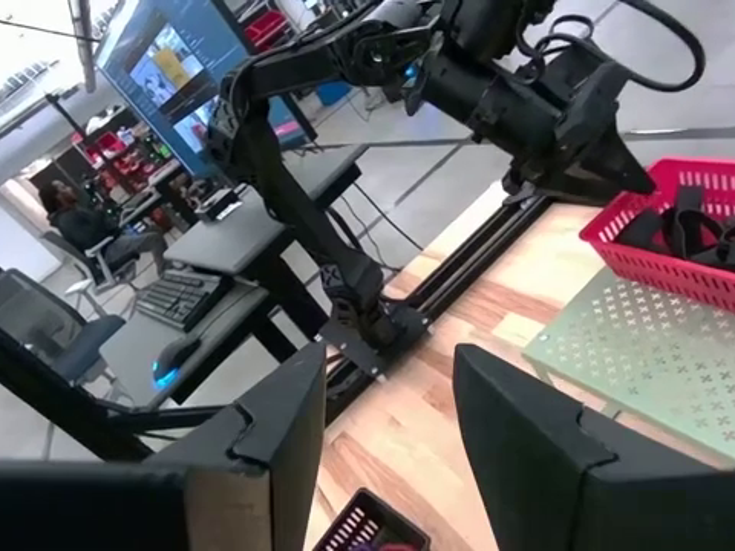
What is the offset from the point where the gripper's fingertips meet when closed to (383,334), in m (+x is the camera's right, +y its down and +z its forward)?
(0.018, 0.069, 0.640)

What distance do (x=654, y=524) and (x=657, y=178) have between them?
1.588ft

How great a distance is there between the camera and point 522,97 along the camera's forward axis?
41.1 cm

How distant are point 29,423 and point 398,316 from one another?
399.6cm

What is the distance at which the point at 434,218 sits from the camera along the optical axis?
2937 millimetres

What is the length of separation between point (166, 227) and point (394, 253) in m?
1.84

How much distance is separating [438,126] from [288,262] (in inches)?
124.09

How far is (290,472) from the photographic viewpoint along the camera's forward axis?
7.1 cm

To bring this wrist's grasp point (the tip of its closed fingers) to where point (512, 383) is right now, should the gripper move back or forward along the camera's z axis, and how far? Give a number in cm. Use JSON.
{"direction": "back", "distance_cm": 2.6}

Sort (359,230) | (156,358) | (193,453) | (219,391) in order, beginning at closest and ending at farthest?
(193,453) → (156,358) → (219,391) → (359,230)

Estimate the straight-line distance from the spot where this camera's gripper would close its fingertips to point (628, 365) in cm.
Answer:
34.2

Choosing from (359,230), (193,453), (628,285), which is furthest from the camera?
(359,230)

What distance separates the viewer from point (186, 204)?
133.35 inches

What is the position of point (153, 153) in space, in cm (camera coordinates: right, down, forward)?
(-187.5, -106.7, 426.0)

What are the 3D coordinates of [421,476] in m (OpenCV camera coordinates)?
(0.063, 0.235, 0.581)

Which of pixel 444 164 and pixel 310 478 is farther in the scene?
pixel 444 164

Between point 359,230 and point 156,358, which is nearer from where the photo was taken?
point 156,358

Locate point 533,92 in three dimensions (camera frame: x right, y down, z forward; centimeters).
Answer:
(13.7, -15.2, 41.9)

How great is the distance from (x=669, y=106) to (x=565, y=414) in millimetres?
2980

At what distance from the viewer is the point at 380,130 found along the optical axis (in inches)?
190.55

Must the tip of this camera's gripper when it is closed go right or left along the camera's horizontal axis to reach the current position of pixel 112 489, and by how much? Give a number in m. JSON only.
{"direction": "left", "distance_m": 0.023}

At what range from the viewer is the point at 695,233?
406 mm

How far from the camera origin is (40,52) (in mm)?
4030

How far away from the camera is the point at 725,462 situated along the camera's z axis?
31.4 centimetres

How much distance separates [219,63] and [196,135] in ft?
1.05

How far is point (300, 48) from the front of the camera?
48.5 centimetres

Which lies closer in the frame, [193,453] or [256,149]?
[193,453]
